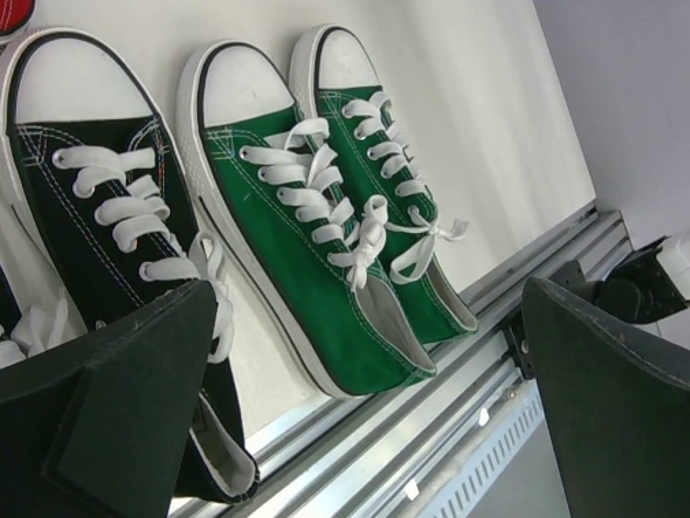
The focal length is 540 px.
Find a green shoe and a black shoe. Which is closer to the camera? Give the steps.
Green shoe: at (333, 78), depth ≈ 39.3 cm
Black shoe: at (86, 161), depth ≈ 24.7 cm
Comparison: 24.7 < 39.3
Answer: black shoe
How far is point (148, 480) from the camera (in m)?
0.106
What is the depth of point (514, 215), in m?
0.614
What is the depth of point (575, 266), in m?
0.676
